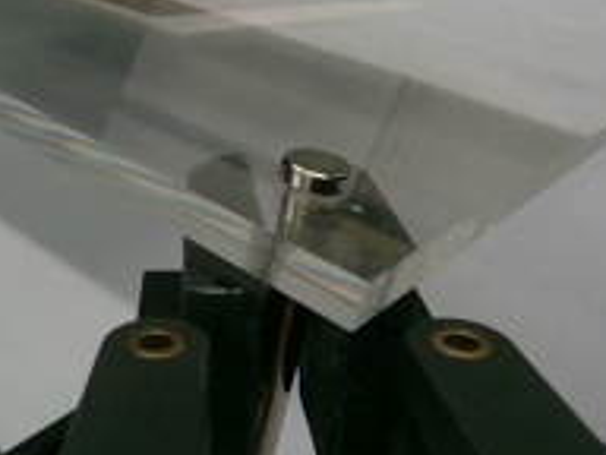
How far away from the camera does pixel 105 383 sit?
63mm

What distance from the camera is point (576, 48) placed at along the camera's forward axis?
0.867 feet

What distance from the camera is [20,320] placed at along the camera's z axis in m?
0.20

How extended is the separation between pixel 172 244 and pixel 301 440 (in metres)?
0.07

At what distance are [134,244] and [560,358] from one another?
4.89 inches

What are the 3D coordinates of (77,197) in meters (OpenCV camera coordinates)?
(-0.079, -0.010, 0.231)

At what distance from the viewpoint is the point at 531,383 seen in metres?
0.07

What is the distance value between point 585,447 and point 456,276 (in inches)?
5.58

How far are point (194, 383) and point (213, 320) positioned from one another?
0.01 m

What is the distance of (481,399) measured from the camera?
6.5 cm

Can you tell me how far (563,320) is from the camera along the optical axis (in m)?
0.19

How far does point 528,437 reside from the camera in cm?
6.1

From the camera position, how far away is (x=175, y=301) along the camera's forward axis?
83mm

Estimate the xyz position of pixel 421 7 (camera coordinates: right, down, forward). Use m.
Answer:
(0.049, -0.093, 0.293)

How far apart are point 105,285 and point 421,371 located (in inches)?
6.03

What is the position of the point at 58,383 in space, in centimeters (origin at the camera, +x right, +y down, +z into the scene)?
(-6.7, 4.3, 18.3)

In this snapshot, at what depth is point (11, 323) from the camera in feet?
0.65
